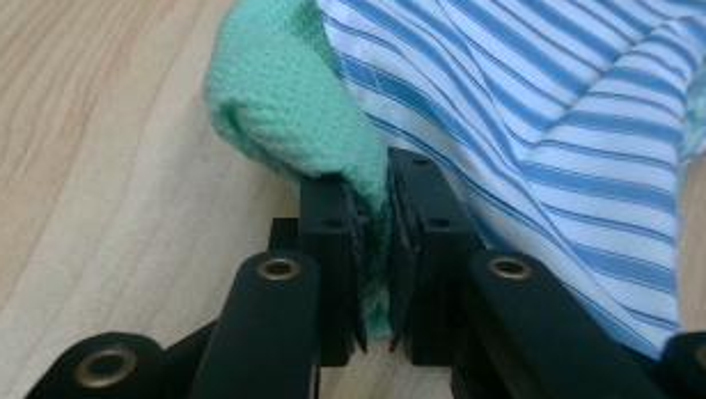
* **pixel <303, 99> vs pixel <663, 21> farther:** pixel <663, 21>
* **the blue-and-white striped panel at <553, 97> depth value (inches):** 5.3
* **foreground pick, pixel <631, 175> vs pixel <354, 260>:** pixel <354, 260>
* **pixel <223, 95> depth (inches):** 3.8
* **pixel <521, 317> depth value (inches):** 2.5
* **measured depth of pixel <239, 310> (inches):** 2.6
